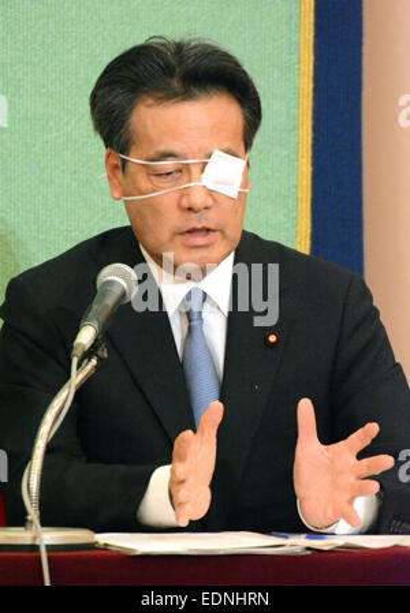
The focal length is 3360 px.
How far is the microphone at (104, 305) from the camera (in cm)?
283.3
